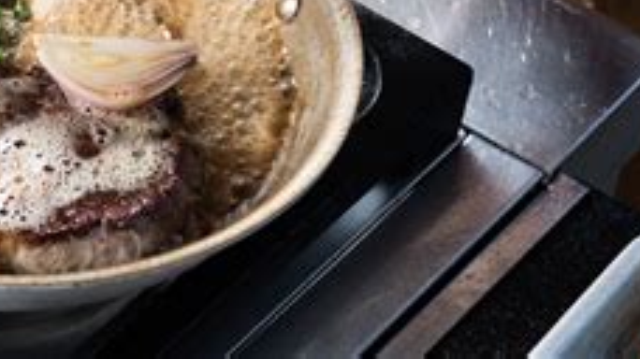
- How far away from the viewer does the shallot slice @ (113, 68) sit?
- 93.5 centimetres
- From where this photo was taken, how far away is point (158, 172)?
- 91.3 centimetres
- How much distance lies between point (158, 172) and the shallot slice @ (113, 68), point to point?
- 4.6 centimetres
- Straight-line distance, point (312, 77) to point (315, 1)?
- 3.0 centimetres
- Give me the range from the camera to point (312, 77).
- 96.8 centimetres
- Report the depth value at point (352, 175).
- 99.2 centimetres
